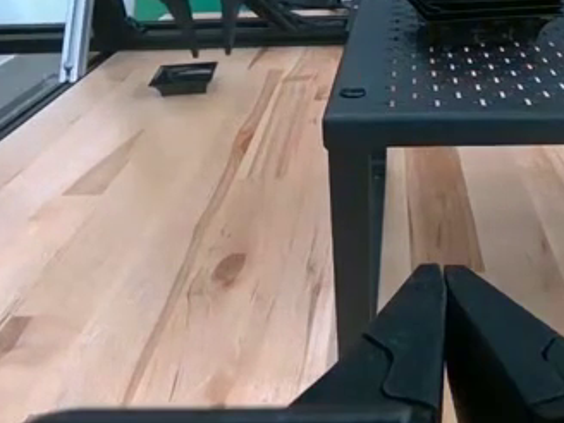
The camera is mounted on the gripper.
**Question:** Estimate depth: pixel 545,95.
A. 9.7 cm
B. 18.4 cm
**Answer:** B

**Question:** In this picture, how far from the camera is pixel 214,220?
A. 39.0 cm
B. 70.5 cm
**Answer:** A

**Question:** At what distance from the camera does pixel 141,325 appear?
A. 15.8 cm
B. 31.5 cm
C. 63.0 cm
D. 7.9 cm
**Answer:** B

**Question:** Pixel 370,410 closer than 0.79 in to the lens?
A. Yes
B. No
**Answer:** B

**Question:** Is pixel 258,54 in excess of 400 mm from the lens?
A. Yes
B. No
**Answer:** A

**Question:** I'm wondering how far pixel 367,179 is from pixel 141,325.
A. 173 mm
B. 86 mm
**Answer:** A

